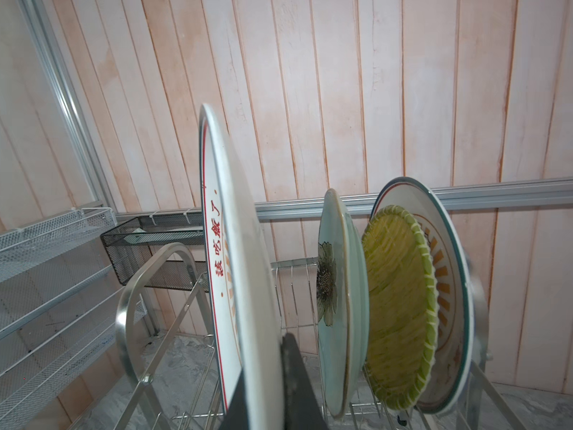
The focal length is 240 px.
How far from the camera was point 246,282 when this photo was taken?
6.7cm

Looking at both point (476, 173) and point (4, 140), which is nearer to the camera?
point (476, 173)

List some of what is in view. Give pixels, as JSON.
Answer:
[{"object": "flower plate", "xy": [330, 297]}, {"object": "yellow woven plate", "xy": [401, 316]}]

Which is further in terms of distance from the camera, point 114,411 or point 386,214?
point 114,411

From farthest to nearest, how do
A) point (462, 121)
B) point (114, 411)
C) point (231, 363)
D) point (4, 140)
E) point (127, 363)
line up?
point (114, 411)
point (4, 140)
point (462, 121)
point (127, 363)
point (231, 363)

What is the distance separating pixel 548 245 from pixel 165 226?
77.5 centimetres

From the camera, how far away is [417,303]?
203mm

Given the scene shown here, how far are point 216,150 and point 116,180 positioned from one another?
29.54 inches

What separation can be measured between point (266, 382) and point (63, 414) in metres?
0.87

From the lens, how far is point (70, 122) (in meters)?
0.60

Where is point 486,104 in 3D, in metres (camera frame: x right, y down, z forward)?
(0.315, -0.164, 0.400)

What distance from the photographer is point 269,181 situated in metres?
0.55

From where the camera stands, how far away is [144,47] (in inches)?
20.50

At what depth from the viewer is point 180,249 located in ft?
1.12

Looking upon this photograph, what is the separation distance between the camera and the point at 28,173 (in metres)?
0.53

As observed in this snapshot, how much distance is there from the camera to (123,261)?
23.05 inches

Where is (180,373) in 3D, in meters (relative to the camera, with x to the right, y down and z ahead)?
(-0.284, 0.395, 0.627)

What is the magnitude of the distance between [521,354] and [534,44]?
509 millimetres
